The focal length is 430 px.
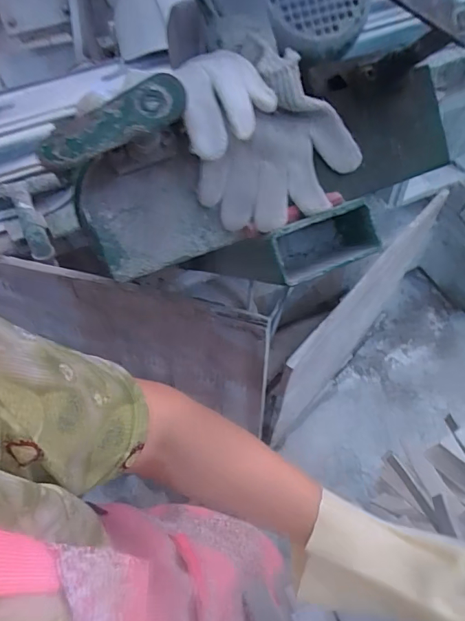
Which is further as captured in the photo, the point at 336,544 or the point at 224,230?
the point at 224,230

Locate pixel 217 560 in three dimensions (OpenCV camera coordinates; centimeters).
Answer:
(-1.7, 29.0, 50.4)

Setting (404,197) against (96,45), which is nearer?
(96,45)

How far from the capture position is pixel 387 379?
1375mm

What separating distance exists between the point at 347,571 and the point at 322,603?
40mm

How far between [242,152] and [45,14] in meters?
0.942

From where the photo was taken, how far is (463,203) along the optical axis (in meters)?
1.297

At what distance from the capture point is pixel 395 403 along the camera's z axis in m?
1.326

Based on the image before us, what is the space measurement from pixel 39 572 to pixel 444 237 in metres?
1.498

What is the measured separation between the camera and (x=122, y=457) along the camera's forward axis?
11.01 inches

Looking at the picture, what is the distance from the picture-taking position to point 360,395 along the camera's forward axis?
4.435 ft

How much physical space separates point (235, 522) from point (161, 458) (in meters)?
0.391

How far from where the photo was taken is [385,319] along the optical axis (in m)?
1.480

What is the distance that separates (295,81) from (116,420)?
1.015ft

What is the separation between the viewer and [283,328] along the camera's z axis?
152.2 centimetres

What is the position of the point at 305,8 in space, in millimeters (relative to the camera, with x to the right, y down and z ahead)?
(80, -330, 476)

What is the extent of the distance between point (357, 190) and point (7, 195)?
61.9 centimetres

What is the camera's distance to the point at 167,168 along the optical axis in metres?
0.374

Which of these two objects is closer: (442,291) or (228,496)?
(228,496)

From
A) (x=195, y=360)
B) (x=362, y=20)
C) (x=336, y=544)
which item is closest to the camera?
(x=336, y=544)

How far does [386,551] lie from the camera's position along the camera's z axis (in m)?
0.298

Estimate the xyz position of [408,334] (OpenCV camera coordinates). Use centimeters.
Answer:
(59.0, 8.0, 145.9)

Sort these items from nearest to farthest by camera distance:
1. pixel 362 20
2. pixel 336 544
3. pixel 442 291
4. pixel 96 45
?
pixel 336 544 → pixel 362 20 → pixel 96 45 → pixel 442 291
